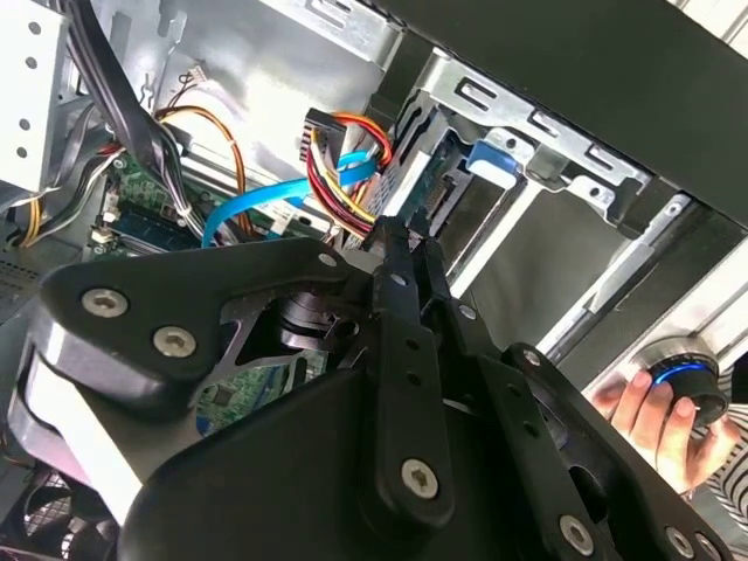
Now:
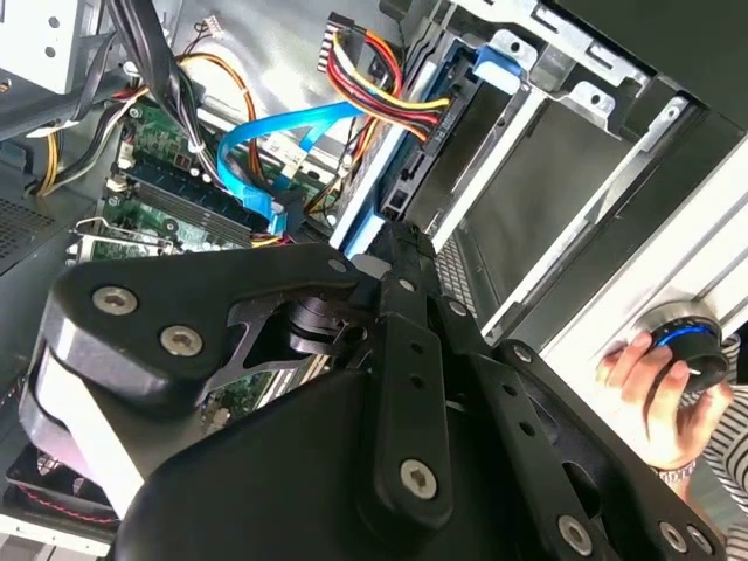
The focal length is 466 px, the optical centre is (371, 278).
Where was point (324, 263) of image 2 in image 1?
on the gripper
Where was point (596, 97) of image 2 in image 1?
[595, 190]
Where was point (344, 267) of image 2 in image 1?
on the gripper
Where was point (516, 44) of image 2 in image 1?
[511, 141]
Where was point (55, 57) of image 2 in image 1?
[27, 157]
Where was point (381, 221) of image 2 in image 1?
hidden
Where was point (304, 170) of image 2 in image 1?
[295, 217]
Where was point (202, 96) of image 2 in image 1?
[189, 144]
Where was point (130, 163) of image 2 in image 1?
[115, 216]
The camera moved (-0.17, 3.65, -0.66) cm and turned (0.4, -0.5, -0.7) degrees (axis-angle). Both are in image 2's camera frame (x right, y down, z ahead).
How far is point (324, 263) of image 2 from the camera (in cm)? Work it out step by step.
Same point in image 1: it moves with the camera, so can't triangulate
Depth by eye ≈ 11.2 cm
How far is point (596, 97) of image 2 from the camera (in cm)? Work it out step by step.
Same point in image 1: (595, 190)
Lens distortion: small
Corrected for the turn = (595, 190) rotated by (-0.4, 0.5, 0.7) degrees = (601, 196)
Parallax in y = 196 − 97 = 99 px
Pixels from centre = 196 − 278 = -82 px
Depth = (focal length × move down − pixels from centre × move ahead) ÷ parallax = (466 × 3.65 − (-82) × (-0.66)) ÷ 99 = (1700.9 − 54.12) ÷ 99 = 1646.78 ÷ 99 = 16.6 cm
